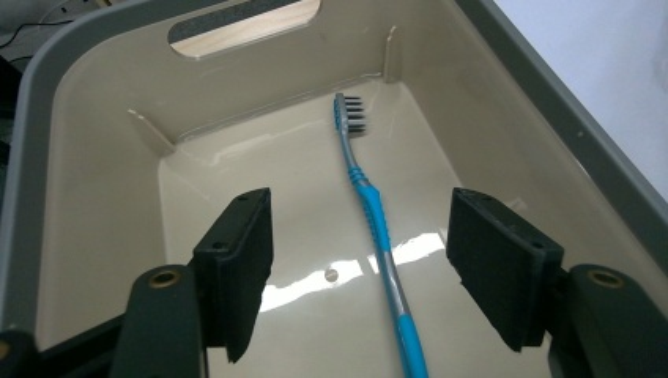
Input: quick q: the spot at pixel [33, 35] under 130 inches from the cam? Write 1 for yes and 0 for no.
Output: 1
Input: What's the depth to the spot at pixel [73, 322]? Measure in inches. Number only.
Output: 4.6
Input: How far off is the spot at pixel [347, 222] from whoever took this picture? Measure in inches. Number only.
Output: 7.5
Input: If I'm looking through this camera, how far away is the spot at pixel [82, 167]? Measure in inches. Number only.
Output: 5.9
Input: Which is closer to where the photo was taken from, the spot at pixel [284, 181] or the spot at pixel [500, 88]?
Output: spot at pixel [500, 88]
Input: Estimate the camera's range to the spot at pixel [325, 304]. Measure in inches. Number only.
Output: 6.8
